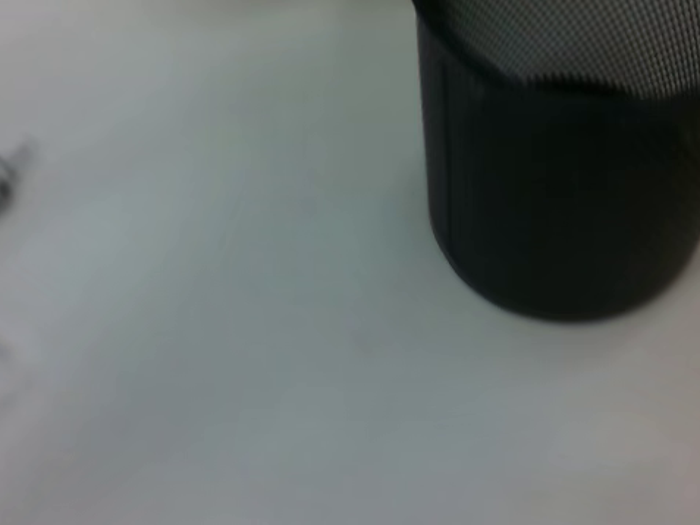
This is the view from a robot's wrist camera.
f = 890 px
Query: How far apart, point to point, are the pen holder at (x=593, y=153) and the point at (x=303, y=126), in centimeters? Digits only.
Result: 13.1
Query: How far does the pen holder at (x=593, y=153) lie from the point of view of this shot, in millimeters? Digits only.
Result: 173
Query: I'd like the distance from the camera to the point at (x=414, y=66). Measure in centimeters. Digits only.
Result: 29.2
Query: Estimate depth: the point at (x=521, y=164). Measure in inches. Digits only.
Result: 7.3
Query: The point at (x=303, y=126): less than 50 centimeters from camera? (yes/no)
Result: yes
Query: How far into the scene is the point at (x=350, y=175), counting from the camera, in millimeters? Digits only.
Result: 277
